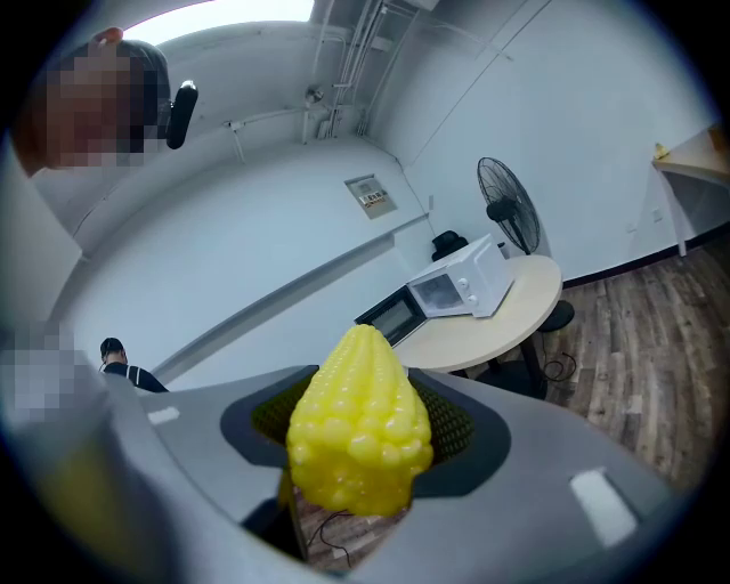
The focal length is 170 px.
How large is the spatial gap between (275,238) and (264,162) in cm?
101.5

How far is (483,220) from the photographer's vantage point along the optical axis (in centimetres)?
163.2

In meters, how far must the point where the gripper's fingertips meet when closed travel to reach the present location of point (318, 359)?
1.492

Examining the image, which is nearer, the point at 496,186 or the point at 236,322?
the point at 496,186

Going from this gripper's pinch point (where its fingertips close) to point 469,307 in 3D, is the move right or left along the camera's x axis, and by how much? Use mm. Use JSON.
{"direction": "right", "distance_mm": 424}

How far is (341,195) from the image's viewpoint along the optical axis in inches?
67.16

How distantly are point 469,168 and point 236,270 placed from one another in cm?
243.2

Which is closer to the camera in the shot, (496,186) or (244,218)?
(496,186)

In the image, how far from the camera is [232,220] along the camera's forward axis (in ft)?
4.203

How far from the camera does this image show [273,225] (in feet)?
4.605

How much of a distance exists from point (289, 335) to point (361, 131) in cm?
282.1

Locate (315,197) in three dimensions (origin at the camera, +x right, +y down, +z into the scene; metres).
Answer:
(-0.510, -0.914, 1.602)

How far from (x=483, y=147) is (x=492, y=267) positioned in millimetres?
1537

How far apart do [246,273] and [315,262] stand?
22.92 inches

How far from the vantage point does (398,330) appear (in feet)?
3.066

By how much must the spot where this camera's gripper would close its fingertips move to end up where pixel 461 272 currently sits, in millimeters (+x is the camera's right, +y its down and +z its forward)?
(363, -113, 489)

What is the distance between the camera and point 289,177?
1.554 meters

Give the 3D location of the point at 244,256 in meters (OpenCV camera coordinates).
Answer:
(-1.018, -0.269, 1.270)

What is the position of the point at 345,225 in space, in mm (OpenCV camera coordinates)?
(-204, -619, 1641)

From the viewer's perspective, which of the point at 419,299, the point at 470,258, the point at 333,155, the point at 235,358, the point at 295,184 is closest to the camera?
the point at 470,258

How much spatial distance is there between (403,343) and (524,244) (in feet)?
4.082

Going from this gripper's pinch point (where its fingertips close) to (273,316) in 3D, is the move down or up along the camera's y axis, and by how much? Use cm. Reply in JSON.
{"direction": "down", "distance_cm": 19.2}

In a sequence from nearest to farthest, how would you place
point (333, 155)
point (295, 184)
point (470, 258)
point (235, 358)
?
point (470, 258), point (235, 358), point (295, 184), point (333, 155)

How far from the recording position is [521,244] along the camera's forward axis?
42.36 inches

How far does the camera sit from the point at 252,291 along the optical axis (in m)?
1.240

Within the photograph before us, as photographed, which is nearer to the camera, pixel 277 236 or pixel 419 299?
pixel 419 299

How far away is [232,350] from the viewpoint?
118.8 centimetres
